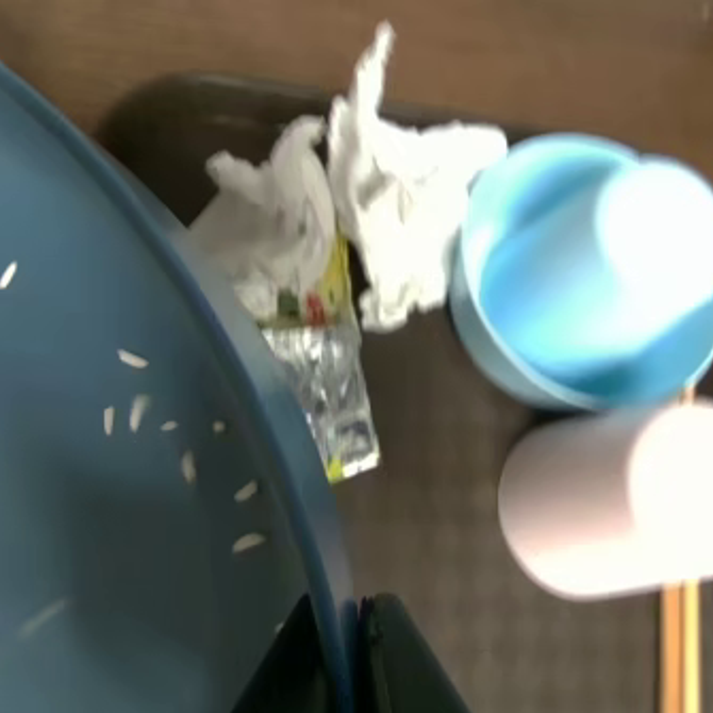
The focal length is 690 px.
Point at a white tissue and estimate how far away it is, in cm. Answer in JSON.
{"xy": [401, 169], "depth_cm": 26.8}
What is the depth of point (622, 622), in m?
0.292
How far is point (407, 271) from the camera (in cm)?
27.5
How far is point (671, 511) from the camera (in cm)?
22.0
